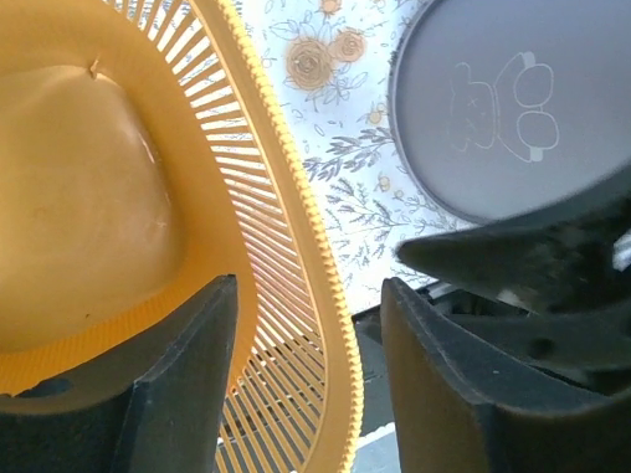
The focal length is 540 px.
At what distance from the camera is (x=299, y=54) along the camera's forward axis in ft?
1.49

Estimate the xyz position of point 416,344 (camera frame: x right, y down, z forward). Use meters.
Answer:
(0.019, 0.020, 0.102)

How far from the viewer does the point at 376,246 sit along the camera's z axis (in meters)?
0.51

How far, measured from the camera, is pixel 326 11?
454 millimetres

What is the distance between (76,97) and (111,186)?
0.234 feet

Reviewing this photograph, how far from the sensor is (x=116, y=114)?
40.9cm

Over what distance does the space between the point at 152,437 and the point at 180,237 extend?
377 mm

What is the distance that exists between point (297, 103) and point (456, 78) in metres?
0.14

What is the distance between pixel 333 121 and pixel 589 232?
0.984ft

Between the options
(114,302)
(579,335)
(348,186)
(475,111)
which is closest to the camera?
(579,335)

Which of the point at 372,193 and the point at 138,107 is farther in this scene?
the point at 372,193

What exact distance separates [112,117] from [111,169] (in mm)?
40

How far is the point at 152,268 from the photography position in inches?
17.31

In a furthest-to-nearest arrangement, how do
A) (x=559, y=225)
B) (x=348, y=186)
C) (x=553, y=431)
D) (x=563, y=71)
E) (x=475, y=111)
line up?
(x=348, y=186)
(x=475, y=111)
(x=563, y=71)
(x=559, y=225)
(x=553, y=431)

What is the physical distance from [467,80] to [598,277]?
0.23 metres

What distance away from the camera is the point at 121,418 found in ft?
0.21

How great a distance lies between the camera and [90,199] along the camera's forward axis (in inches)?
16.30

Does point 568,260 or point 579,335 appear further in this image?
point 568,260

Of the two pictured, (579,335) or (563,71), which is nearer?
(579,335)

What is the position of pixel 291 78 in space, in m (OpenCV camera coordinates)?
(-0.021, -0.136, 0.455)

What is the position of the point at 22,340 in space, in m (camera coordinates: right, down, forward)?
(-0.228, 0.081, 0.416)

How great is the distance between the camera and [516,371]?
0.08m

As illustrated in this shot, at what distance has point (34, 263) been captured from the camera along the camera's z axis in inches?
16.09
